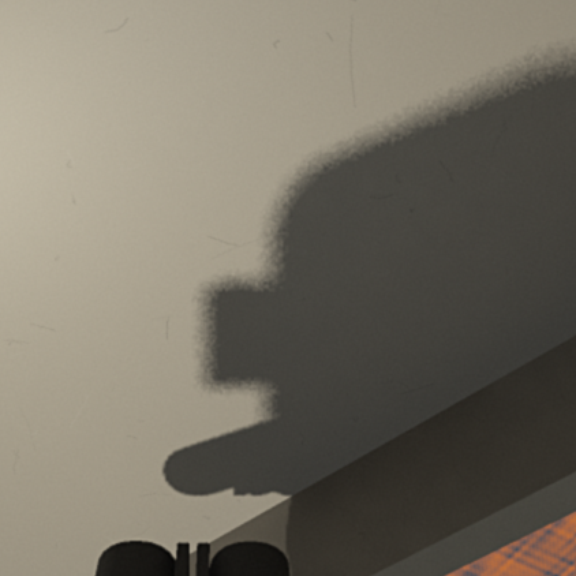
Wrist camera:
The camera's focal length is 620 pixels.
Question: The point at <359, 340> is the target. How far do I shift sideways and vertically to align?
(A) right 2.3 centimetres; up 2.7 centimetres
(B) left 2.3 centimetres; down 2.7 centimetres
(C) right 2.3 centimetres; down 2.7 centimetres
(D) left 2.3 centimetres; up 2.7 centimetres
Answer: A

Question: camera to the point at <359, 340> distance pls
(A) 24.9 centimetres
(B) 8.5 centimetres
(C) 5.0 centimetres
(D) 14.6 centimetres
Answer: B

